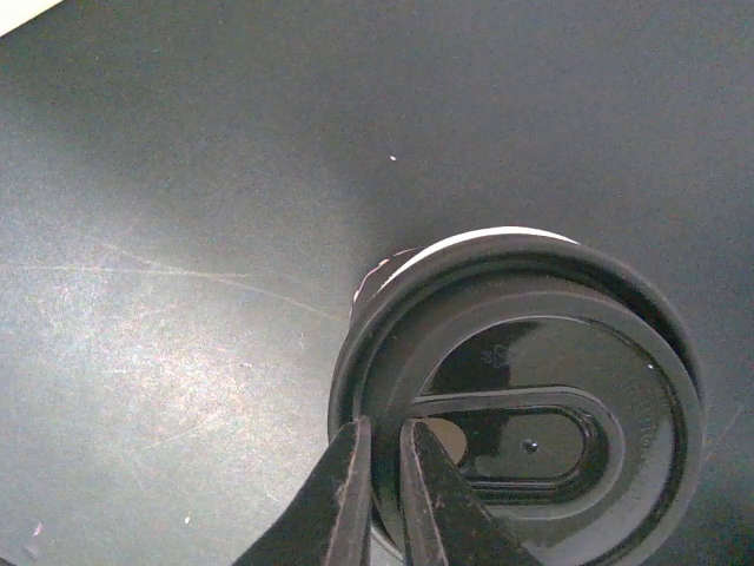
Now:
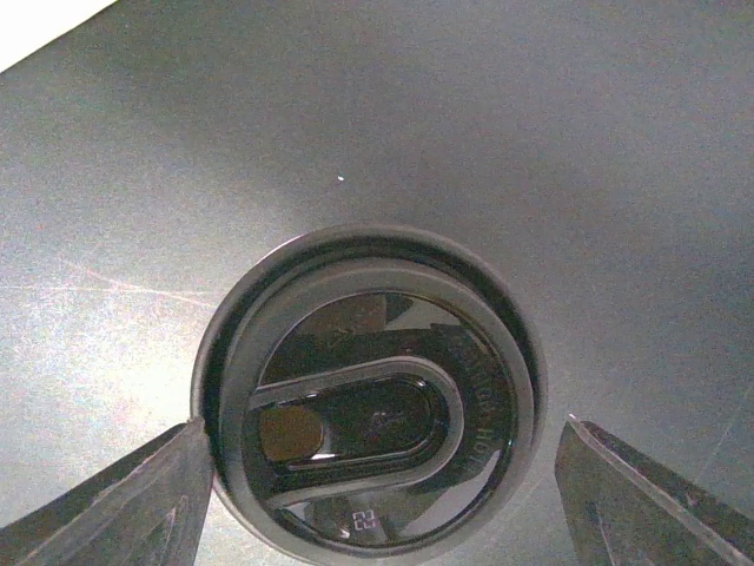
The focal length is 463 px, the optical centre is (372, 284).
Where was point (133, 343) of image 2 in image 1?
[173, 327]
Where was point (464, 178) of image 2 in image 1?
[517, 161]
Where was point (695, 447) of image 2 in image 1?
[713, 423]
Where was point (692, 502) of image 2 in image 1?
on the gripper
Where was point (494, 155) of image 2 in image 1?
[547, 138]
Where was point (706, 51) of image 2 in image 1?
out of view
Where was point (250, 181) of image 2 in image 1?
[298, 158]
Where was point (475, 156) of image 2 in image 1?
[528, 138]
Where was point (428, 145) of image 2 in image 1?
[482, 126]
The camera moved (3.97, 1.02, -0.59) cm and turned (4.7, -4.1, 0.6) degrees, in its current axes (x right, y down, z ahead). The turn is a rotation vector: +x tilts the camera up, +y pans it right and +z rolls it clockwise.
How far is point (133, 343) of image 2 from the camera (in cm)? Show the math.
Same point in image 1: (173, 327)
Lens distortion: small
Without the rotation = (173, 327) rotated by (-4.7, 4.1, -0.6) degrees = (210, 366)
Shift in x = 210 − 133 = 77 px
Pixels from centre = 210 − 372 = -162 px
Depth = (focal length × move right − pixels from centre × move ahead) ÷ shift = (463 × 3.97 − (-162) × (-0.59)) ÷ 77 = (1838.11 − 95.58) ÷ 77 = 1742.53 ÷ 77 = 22.6 cm
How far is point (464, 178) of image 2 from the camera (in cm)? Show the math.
Same point in image 1: (517, 161)
Lens distortion: small
Without the rotation = (517, 161) rotated by (-4.7, 4.1, -0.6) degrees = (550, 197)
Shift in x = 550 − 464 = 86 px
Pixels from centre = 550 − 372 = 178 px
Depth = (focal length × move right − pixels from centre × move ahead) ÷ shift = (463 × 3.97 − 178 × (-0.59)) ÷ 86 = (1838.11 − (-105.02)) ÷ 86 = 1943.13 ÷ 86 = 22.6 cm
